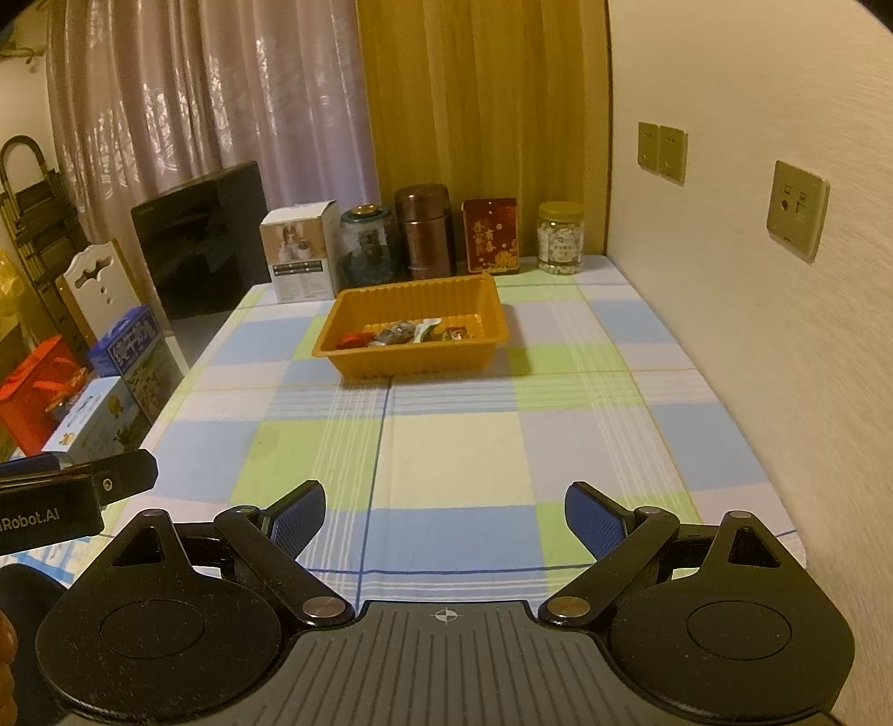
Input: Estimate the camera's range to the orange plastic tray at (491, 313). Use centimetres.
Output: I'd say 63.4 centimetres.
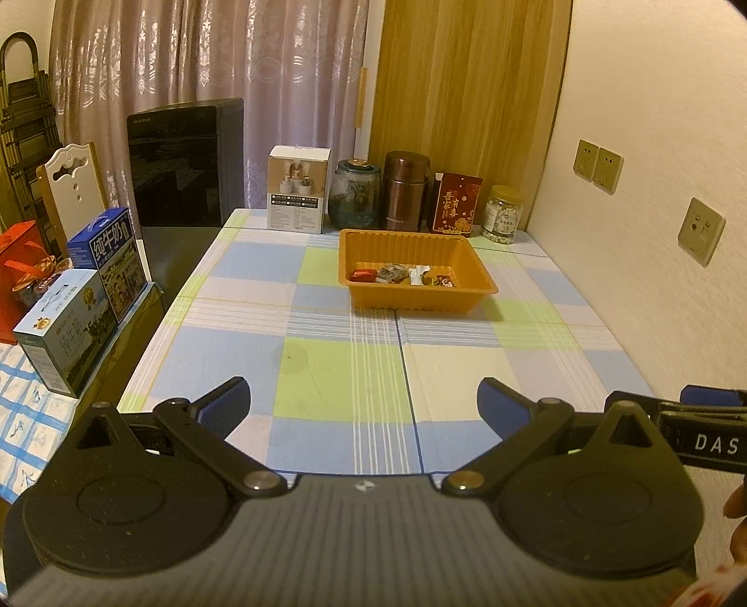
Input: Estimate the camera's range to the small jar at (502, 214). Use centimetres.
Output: I'd say 85.2 centimetres.
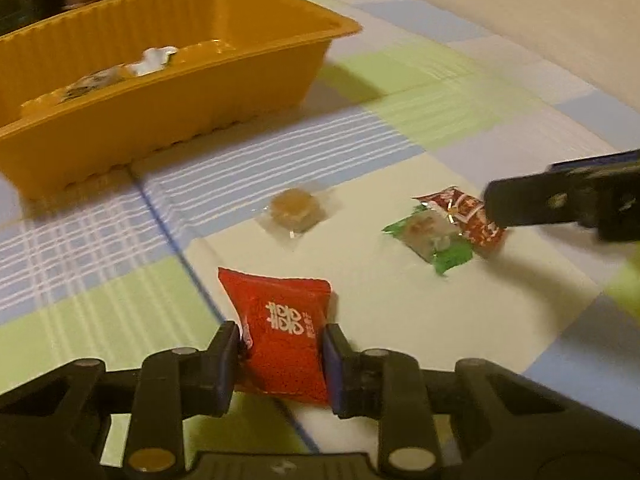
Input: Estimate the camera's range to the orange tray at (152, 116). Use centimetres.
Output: I'd say 25.5 centimetres.
